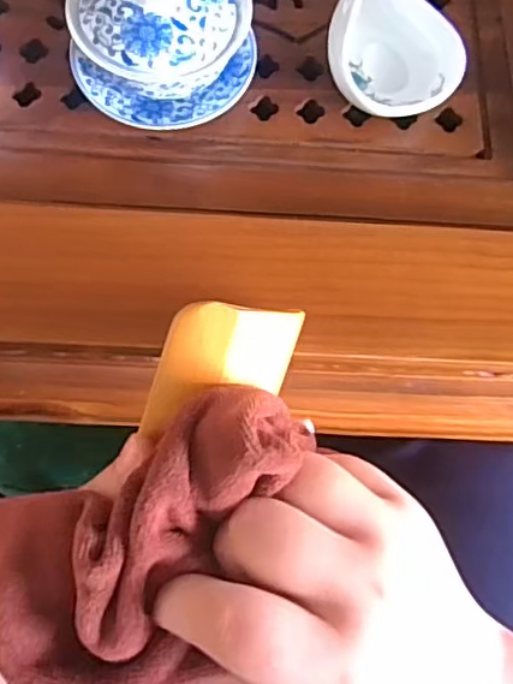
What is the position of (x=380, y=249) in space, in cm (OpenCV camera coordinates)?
(6.0, -4.6, 33.6)

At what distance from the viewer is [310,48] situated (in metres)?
0.402

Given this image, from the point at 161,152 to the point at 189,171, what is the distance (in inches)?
0.86

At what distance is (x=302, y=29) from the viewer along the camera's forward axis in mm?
406

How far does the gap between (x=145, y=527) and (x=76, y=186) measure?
195 mm

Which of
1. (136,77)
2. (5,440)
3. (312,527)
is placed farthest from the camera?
(5,440)

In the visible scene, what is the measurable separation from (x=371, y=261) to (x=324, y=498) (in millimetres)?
123

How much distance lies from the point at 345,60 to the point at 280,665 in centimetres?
29.0

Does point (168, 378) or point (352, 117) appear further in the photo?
point (352, 117)

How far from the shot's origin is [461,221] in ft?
1.196

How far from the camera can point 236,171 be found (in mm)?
371

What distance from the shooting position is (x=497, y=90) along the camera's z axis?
0.402 meters

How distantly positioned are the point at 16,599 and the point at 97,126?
246 millimetres

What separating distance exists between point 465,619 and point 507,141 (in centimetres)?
25.5

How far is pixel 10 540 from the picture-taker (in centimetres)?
26.3

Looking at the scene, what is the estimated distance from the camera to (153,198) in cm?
35.5

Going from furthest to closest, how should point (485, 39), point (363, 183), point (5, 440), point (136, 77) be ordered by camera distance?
1. point (5, 440)
2. point (485, 39)
3. point (363, 183)
4. point (136, 77)

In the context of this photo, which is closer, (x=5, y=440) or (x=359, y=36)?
(x=359, y=36)

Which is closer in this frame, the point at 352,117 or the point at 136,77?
the point at 136,77

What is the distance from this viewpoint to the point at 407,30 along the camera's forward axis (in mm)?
387

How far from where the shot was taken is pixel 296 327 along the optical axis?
0.297 m

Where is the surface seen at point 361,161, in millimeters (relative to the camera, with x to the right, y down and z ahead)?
(59, -103, 383)

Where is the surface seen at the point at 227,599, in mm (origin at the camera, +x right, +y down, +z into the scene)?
(-10, 82, 234)
